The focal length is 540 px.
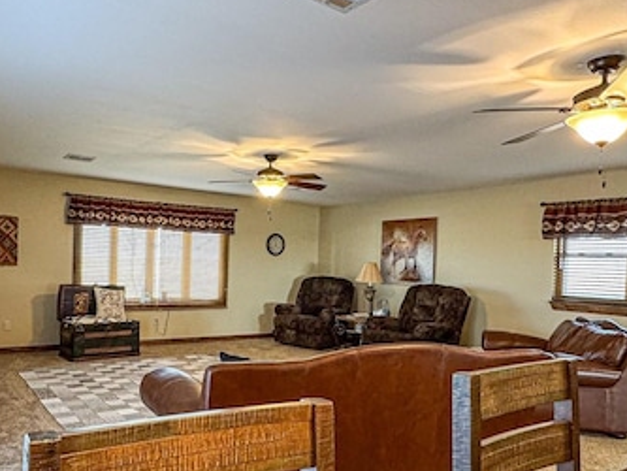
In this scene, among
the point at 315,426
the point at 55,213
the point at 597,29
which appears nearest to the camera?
the point at 315,426

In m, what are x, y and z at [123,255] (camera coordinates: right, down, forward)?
(-2.68, 0.29, 7.30)

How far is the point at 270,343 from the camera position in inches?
317

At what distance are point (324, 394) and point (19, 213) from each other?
18.5ft

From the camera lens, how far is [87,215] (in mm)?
6874

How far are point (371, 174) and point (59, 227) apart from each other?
4016mm

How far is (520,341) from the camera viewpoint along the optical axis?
5.50m

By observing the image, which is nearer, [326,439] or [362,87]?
[326,439]

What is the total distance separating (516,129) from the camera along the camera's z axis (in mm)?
4417

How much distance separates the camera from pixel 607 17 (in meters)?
2.59

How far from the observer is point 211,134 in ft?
15.2

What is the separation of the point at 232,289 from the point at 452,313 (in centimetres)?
330

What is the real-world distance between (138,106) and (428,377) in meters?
2.66

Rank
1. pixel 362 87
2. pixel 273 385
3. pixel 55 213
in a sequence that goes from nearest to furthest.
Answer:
pixel 273 385 → pixel 362 87 → pixel 55 213

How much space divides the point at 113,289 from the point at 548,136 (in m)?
5.12

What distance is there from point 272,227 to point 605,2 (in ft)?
22.2

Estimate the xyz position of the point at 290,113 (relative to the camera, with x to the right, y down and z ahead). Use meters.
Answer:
(-0.19, -0.87, 4.02)

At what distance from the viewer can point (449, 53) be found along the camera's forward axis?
2.93 meters

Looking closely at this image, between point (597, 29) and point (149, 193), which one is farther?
point (149, 193)

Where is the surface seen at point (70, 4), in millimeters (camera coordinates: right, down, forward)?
(-1074, -1005, 2350)

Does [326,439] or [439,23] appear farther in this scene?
[439,23]

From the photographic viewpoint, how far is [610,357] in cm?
441

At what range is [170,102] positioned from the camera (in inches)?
147
